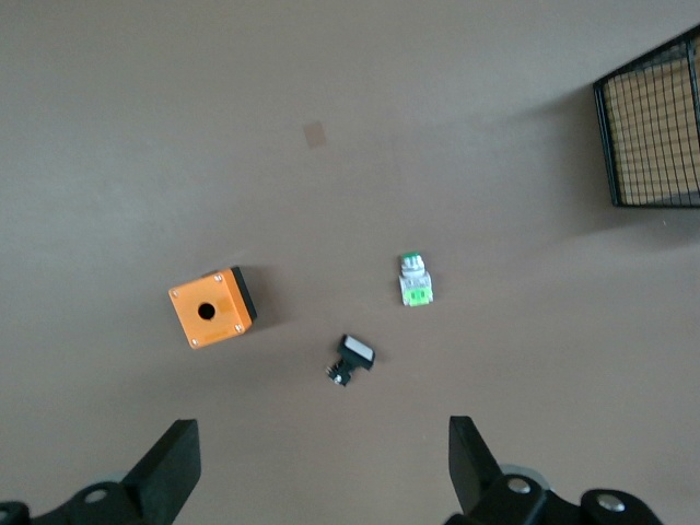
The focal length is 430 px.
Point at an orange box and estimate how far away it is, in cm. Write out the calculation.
Position in the image: (214, 308)
Endpoints: (179, 320), (248, 295)
Size in the image = √((248 − 179)² + (320 − 295)²) = 73 px
Actual size ≈ 8.7 cm
Depth = focal length × actual size / size in the image = 430 × 8.7 / 73 = 51.2 cm
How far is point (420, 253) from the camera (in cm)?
54.6
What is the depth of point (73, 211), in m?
0.552
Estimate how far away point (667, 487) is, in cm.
58.8
